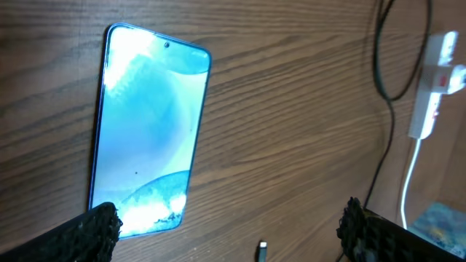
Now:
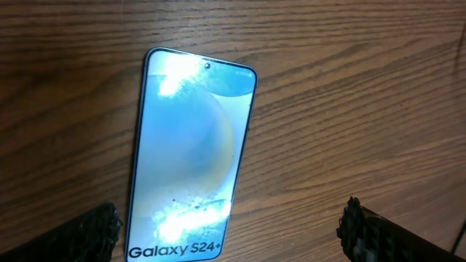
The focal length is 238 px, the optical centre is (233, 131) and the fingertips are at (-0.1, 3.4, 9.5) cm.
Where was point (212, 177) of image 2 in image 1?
[171, 151]
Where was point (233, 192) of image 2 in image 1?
[191, 165]
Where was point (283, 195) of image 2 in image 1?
[234, 167]
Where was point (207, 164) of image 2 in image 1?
[167, 138]
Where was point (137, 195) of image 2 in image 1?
[99, 169]
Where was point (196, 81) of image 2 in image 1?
[157, 58]
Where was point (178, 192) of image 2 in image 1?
[139, 167]
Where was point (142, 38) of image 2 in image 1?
[101, 14]
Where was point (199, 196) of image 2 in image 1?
[160, 170]
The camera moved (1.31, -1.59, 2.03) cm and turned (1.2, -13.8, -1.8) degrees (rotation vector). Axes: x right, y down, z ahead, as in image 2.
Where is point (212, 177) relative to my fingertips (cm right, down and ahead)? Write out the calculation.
Same point in image 1: (171, 151)
Lens distortion: small
Without the rotation = (171, 151) rotated by (-1.2, 13.8, 1.8) degrees = (229, 154)
Parallax in y = 154 - 177 = -23 px
Pixels from centre = 154 - 131 = 23 px
Depth = (focal length * move down - pixels from centre * move ahead) / parallax = (238 * (-1.59) - 23 * 2.03) / (-23) = (-378.42 - 46.69) / (-23) = -425.11 / (-23) = 18.5 cm
Right of the camera = (x - centre x) * depth / focal length = (212 - 233) * 18.5 / 238 = -1.6 cm
Down from the camera = (y - centre y) * depth / focal length = (177 - 131) * 18.5 / 238 = 3.6 cm
From the fingertips = (right, down, depth) - fingertips = (-1.6, 3.6, 18.5) - (-0.1, 3.4, 9.5) = (-1.5, 0.2, 9.0) cm
Between the fingers? no
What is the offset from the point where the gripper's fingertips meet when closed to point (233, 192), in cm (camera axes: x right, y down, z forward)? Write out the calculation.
Same point in image 1: (191, 165)
Lens distortion: small
Without the rotation = (191, 165) rotated by (-1.2, 13.8, 1.8) degrees = (248, 169)
Parallax in y = 169 - 192 = -23 px
Pixels from centre = 169 - 131 = 38 px
Depth = (focal length * move down - pixels from centre * move ahead) / parallax = (238 * (-1.59) - 38 * 2.03) / (-23) = (-378.42 - 77.14) / (-23) = -455.56 / (-23) = 19.8 cm
Right of the camera = (x - centre x) * depth / focal length = (233 - 233) * 19.8 / 238 = 0.0 cm
Down from the camera = (y - centre y) * depth / focal length = (192 - 131) * 19.8 / 238 = 5.1 cm
From the fingertips = (right, down, depth) - fingertips = (0.0, 5.1, 19.8) - (-0.1, 3.4, 9.5) = (0.1, 1.7, 10.3) cm
Between the fingers? no
